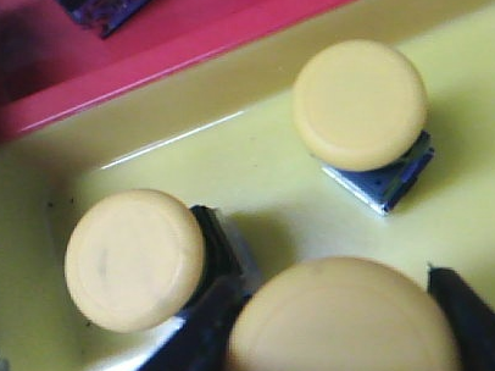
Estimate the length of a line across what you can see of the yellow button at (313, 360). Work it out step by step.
True size ≈ 3.4 cm
Edge pixels: (226, 360), (459, 360)
Size in the image = 459 - 226 = 233 px
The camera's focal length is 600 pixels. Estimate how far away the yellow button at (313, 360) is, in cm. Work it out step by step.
Depth = focal length · true size / size in the image = 600 · 3.4 / 233 = 8.8 cm
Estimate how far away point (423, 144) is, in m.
0.205
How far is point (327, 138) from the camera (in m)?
0.165
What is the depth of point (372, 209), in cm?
23.6
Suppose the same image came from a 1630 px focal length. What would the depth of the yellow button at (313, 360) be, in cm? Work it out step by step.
Depth = focal length · true size / size in the image = 1630 · 3.4 / 233 = 23.8 cm
